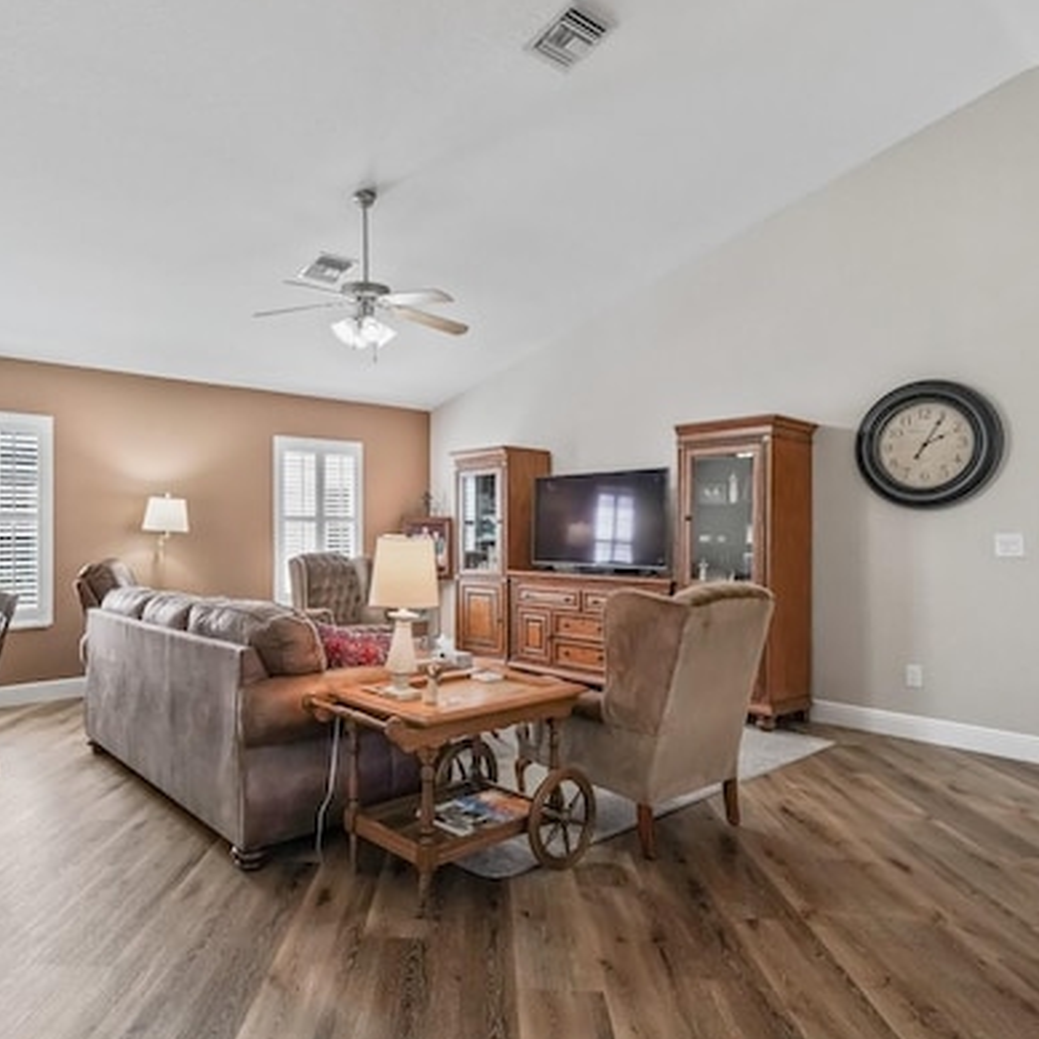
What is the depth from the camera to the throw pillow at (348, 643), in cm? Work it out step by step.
Opposite edges: (321, 645), (389, 645)
Physical size parallel to the image plane ≈ 28.7 cm
Apparent size = 389 − 321 = 68 px
Focal length ≈ 800 px
Depth = focal length × physical size ÷ apparent size = 800 × 28.7 ÷ 68 = 337.6 cm
